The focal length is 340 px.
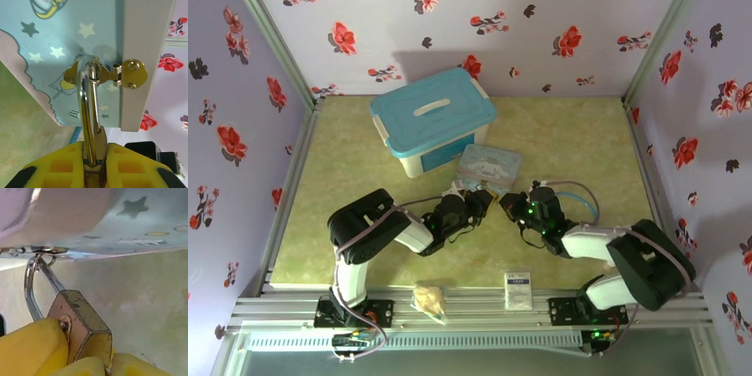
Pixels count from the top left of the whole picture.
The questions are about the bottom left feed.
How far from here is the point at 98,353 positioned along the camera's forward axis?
10.1 centimetres

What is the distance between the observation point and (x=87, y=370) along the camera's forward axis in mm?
85

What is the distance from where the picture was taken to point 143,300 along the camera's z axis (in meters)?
0.199

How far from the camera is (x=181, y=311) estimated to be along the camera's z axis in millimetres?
171

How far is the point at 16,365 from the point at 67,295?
0.027m

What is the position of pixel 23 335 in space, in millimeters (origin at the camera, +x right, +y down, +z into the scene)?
(-22, 16, 110)

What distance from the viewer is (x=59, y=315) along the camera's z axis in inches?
4.38

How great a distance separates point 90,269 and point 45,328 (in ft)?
0.490

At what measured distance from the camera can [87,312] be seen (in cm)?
10.6

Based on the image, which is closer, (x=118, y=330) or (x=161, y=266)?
(x=161, y=266)

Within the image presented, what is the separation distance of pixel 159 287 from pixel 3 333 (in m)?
0.092

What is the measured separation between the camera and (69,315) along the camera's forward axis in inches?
4.19

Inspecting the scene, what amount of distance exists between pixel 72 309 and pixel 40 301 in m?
0.274

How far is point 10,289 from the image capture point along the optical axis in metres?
0.504

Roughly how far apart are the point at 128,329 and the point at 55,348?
0.121 meters

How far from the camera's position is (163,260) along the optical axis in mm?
176

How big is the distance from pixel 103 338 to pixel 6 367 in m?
0.030

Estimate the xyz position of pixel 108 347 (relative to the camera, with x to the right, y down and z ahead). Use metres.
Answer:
(0.004, 0.019, 0.101)

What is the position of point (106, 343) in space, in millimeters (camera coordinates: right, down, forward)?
(4, 17, 100)
